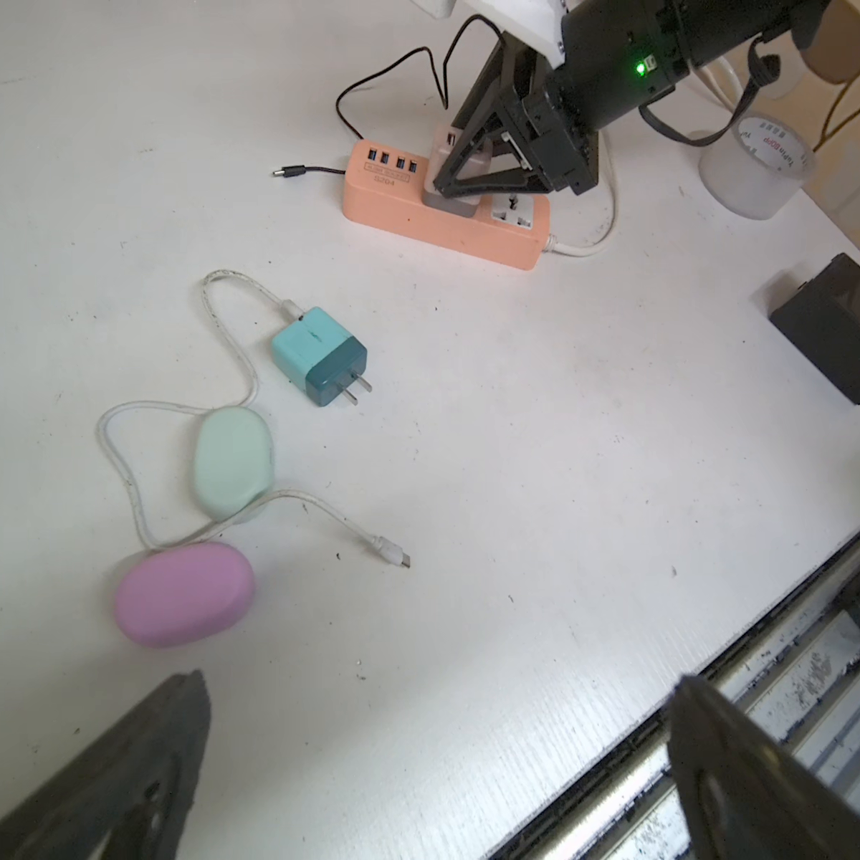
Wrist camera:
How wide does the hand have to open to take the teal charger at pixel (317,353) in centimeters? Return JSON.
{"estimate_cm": 4.9}
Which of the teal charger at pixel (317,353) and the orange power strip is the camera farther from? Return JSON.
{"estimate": "orange power strip"}
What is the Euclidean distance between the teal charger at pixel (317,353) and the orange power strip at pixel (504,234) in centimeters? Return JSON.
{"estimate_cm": 17.1}
